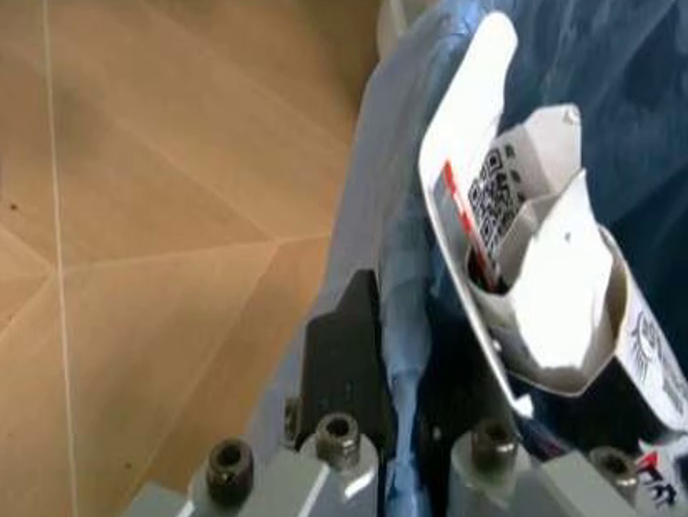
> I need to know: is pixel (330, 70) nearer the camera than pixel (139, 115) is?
no
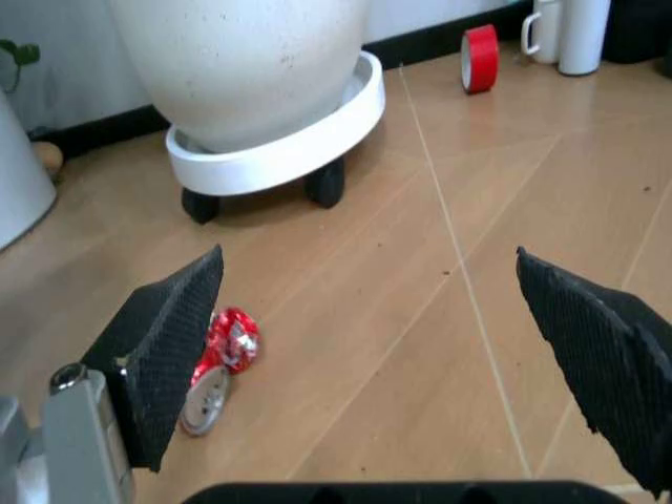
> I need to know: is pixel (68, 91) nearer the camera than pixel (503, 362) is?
no
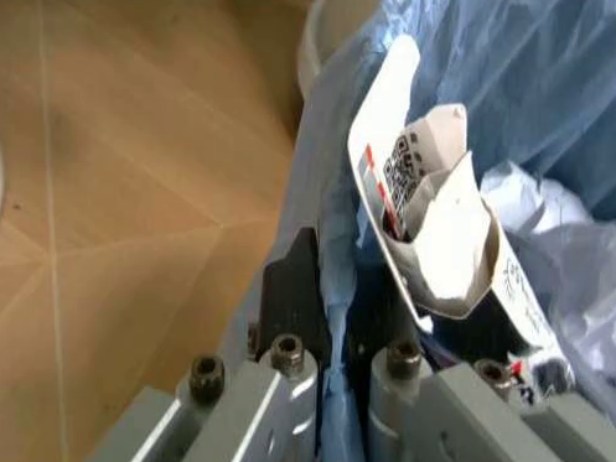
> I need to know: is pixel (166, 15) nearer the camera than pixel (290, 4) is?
yes
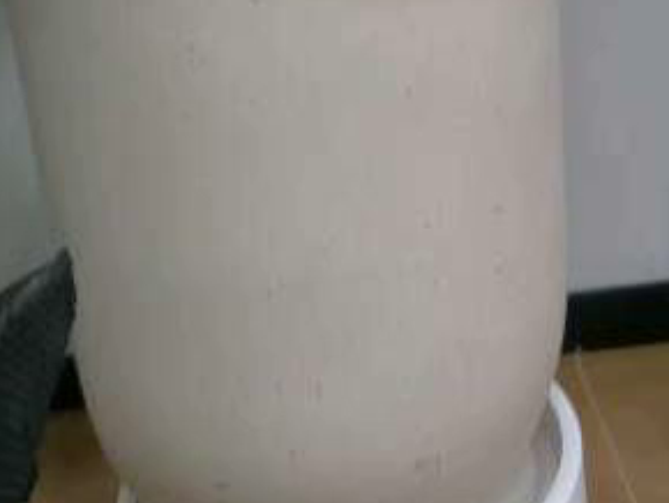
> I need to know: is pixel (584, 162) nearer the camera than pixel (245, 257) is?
no
